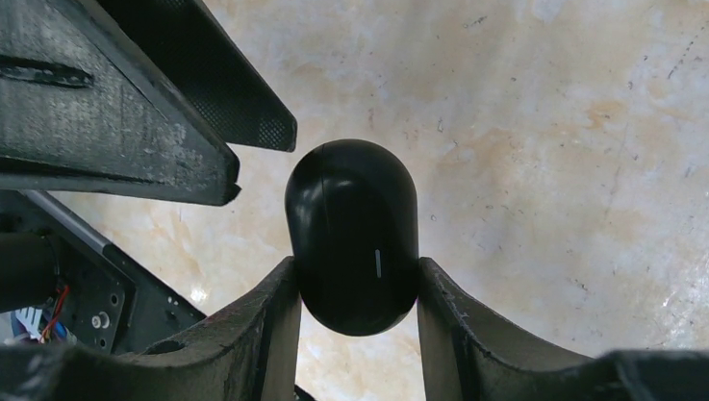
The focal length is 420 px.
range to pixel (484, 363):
7 cm
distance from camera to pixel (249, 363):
8 cm
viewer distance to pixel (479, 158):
20 cm
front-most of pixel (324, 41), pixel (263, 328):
Pixel (263, 328)
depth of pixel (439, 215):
21 cm
